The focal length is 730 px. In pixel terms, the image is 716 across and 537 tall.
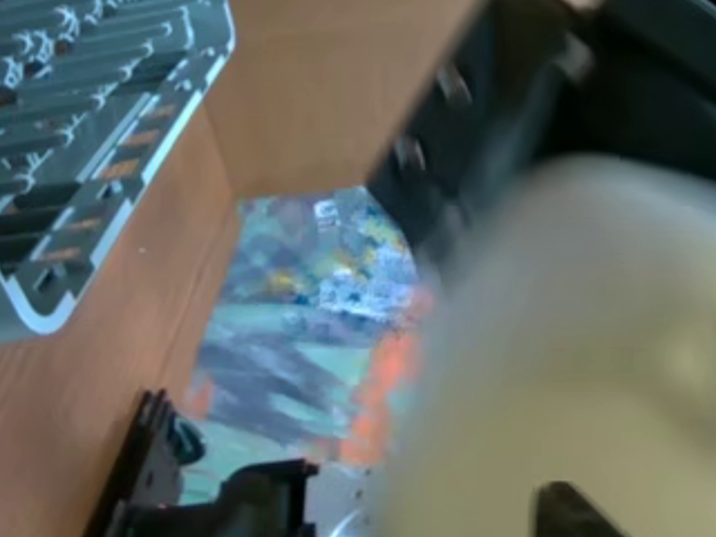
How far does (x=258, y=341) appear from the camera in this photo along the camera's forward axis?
112.3cm

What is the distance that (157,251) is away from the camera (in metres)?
0.727

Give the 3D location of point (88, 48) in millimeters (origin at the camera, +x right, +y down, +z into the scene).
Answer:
(-208, -172, 575)

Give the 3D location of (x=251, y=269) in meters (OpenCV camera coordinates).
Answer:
(-0.151, 0.001, 1.064)

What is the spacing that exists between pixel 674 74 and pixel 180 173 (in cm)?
69.8

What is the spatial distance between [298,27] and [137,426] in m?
0.491

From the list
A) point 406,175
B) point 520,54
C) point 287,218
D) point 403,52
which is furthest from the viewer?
point 287,218

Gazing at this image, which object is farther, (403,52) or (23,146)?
(403,52)

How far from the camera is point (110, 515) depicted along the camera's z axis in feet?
1.881

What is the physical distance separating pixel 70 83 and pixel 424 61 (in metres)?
0.457

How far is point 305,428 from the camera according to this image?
1.192 metres

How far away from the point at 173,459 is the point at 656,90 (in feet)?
1.832

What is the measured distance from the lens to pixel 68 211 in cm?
44.6

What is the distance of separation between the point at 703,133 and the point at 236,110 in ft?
2.642

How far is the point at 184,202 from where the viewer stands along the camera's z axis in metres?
0.819

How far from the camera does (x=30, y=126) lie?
0.494 meters

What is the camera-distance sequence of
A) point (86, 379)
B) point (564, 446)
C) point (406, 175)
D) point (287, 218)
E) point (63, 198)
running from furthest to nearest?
point (287, 218) → point (86, 379) → point (63, 198) → point (406, 175) → point (564, 446)

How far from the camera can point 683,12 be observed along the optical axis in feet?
0.553

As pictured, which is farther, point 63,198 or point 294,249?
point 294,249

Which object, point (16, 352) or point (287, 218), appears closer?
point (16, 352)

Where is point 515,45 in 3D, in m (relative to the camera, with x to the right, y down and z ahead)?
(0.037, -0.052, 0.166)

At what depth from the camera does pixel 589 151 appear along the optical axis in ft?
0.612

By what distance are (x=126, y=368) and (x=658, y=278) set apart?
57.9 centimetres
